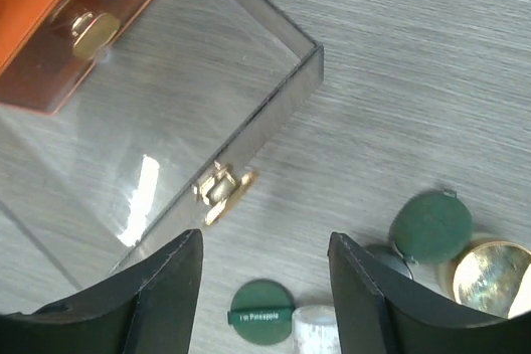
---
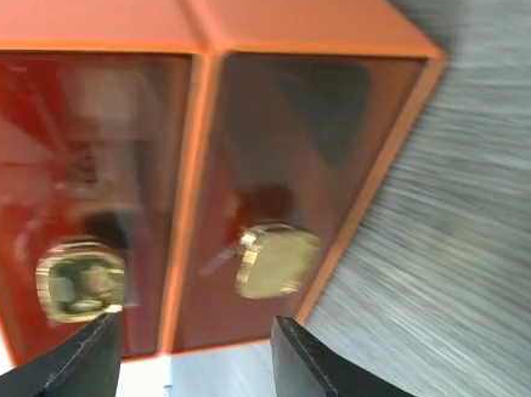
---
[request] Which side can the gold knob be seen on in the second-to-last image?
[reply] left
